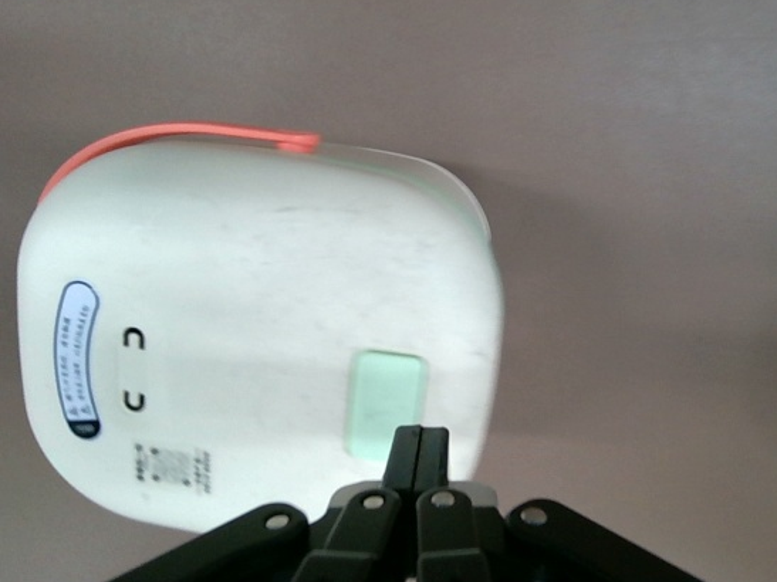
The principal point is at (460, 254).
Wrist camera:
<question>Find the pale green button in the camera frame (x right, y up, z backward) and report its coordinates in centimeters.</question>
<answer>(-2.7, -5.4, -19.7)</answer>
<question>What is the position of the cooker expressed in the camera frame? Axes: x right, y up, z backward. Answer in centimeters.</question>
<answer>(-7.1, -2.5, -18.9)</answer>
